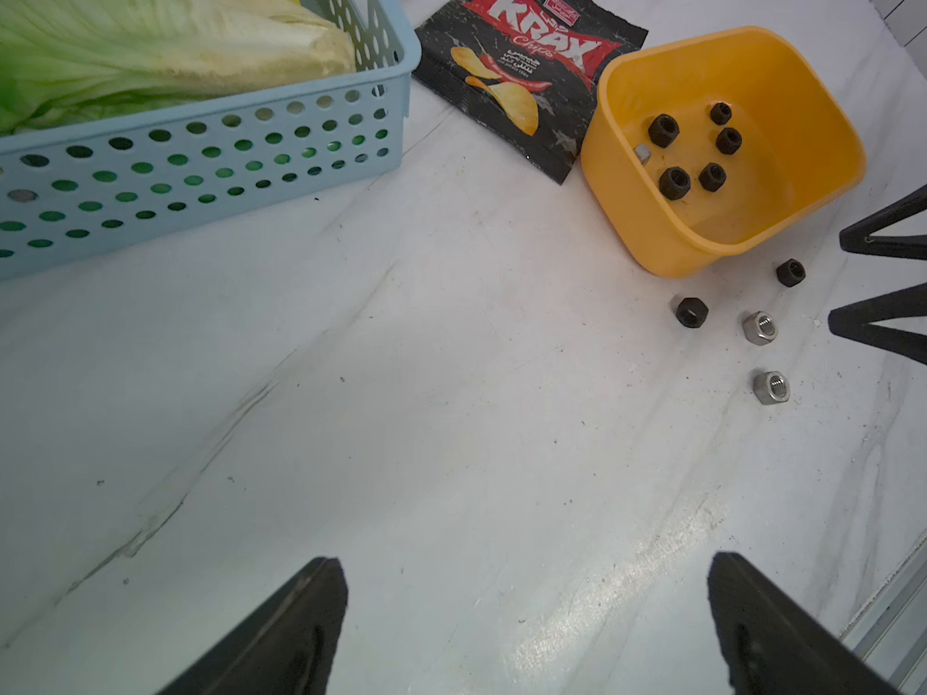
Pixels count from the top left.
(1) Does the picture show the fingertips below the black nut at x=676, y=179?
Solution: Yes.
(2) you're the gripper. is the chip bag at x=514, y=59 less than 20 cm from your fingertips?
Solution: No
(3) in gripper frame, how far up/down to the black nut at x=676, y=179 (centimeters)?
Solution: In the gripper's frame, the vertical correction needed to align with the black nut at x=676, y=179 is 5.7 cm up.
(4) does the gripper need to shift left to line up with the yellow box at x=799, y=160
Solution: No
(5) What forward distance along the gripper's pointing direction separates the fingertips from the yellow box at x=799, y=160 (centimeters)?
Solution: Estimated 34.1 cm.
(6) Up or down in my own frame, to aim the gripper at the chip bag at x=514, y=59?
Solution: For pointing at the chip bag at x=514, y=59, the required vertical shift in the tool frame is up.
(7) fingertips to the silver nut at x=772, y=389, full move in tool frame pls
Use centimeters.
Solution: Move 21.9 cm to the right, 8.9 cm down and 21.5 cm forward.
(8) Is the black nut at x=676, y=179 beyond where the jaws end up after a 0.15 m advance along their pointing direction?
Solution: Yes
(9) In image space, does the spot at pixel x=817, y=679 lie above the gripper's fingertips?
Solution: No.
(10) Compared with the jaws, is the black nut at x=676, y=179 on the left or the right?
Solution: Right, judging by the image.
